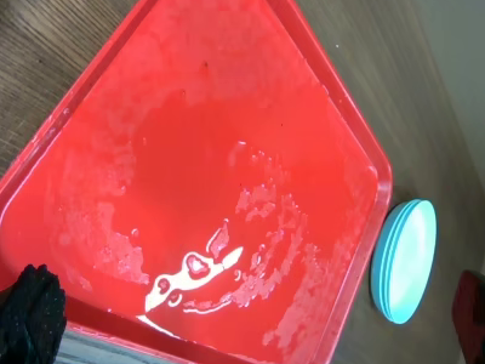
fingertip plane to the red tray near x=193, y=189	18.9 centimetres
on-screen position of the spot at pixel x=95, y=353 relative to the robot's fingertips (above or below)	Below
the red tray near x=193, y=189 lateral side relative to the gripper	Left
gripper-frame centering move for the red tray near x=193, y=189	Left: 4.9 centimetres, then down: 8.7 centimetres
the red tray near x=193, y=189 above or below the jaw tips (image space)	Above
